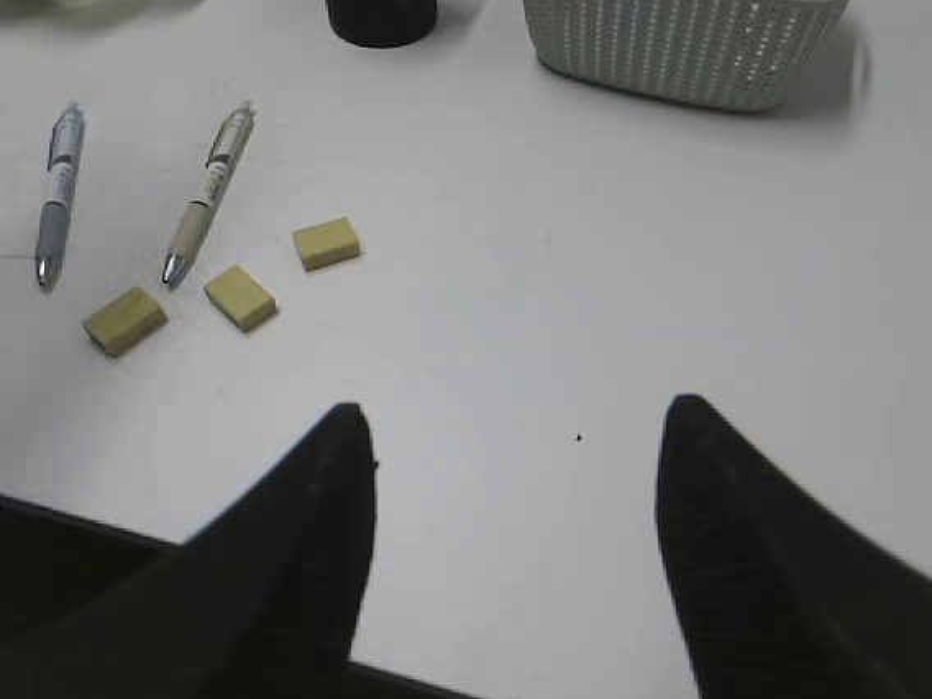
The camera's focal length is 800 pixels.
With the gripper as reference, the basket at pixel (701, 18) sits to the right.
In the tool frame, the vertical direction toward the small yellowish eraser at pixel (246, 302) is down.
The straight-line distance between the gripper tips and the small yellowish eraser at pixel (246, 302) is 0.306 m.
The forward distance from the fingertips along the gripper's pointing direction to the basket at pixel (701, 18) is 0.375 m.
